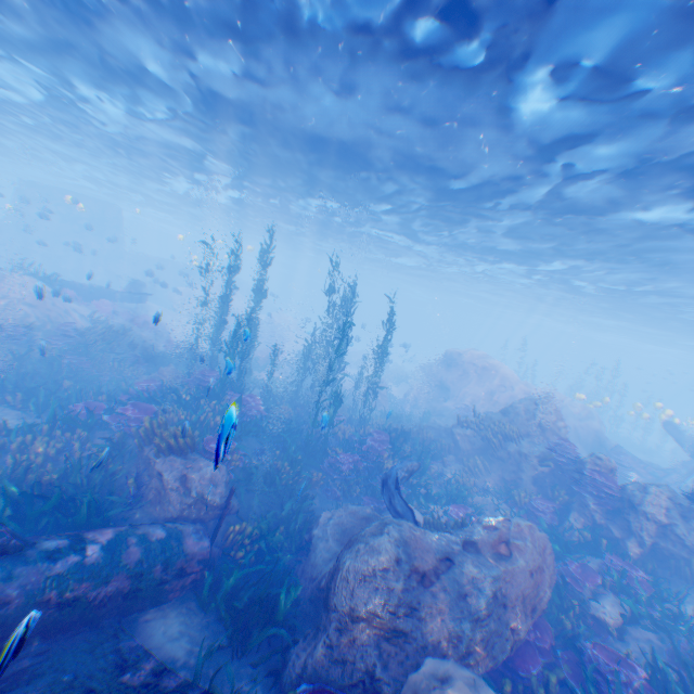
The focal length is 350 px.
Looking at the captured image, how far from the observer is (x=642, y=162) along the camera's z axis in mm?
10547

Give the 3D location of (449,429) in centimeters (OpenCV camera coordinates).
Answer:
(522, 422, 1767)

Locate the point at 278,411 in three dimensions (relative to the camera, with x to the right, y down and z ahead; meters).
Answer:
(-3.24, 3.04, 16.34)

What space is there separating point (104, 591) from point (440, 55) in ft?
42.9

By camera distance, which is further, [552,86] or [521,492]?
[521,492]

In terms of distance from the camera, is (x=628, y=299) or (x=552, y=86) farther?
(x=628, y=299)

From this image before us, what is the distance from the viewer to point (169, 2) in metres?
9.10

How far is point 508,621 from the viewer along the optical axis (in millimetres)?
6852

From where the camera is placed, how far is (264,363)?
2338 cm

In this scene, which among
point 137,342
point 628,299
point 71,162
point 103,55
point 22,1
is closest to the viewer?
point 22,1

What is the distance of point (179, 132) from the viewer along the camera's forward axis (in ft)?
58.4

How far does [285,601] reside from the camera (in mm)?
6805

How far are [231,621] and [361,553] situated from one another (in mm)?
2684

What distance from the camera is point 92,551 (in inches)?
225

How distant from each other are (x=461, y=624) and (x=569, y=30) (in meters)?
11.8

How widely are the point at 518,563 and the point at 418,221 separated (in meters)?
19.4

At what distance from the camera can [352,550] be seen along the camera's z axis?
6.89m

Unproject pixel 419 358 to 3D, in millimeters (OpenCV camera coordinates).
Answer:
(11306, 1785, 54406)

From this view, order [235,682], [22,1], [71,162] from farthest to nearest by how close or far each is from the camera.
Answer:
[71,162] > [22,1] > [235,682]

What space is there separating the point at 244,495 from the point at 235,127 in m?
15.2

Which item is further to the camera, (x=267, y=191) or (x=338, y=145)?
(x=267, y=191)

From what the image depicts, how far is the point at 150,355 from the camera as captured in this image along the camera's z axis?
67.0ft

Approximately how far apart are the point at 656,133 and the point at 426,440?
45.4 feet
